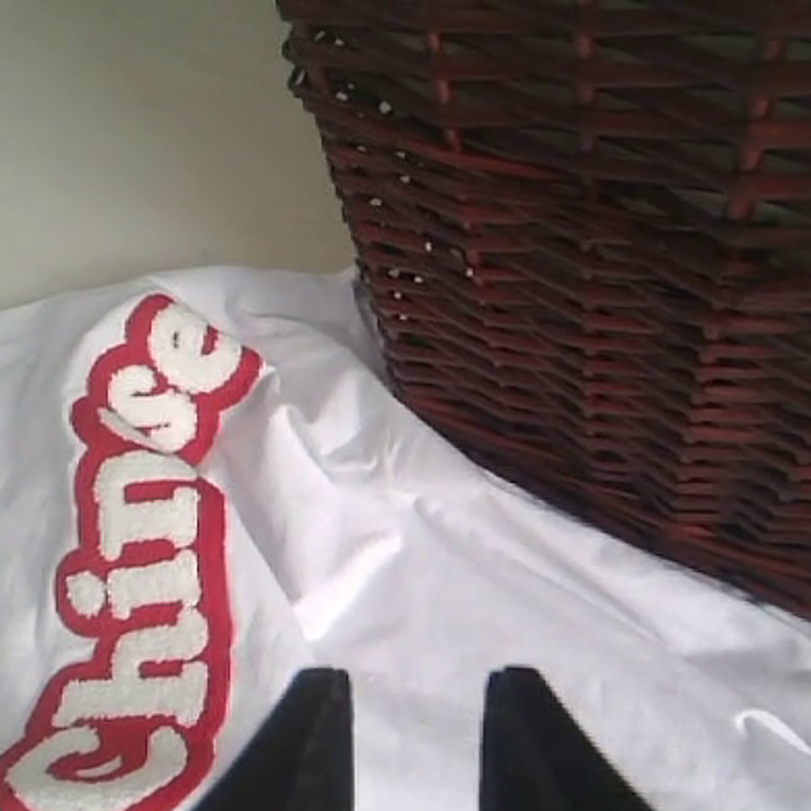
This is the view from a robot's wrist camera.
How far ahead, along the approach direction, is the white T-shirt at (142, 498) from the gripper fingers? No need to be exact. about 34 centimeters
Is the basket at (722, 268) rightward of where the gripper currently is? yep
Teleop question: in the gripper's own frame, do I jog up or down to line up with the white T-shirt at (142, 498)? down
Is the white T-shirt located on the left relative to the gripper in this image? yep
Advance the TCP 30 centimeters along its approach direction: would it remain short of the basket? nope
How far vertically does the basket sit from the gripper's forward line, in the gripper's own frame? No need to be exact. 3 centimeters up
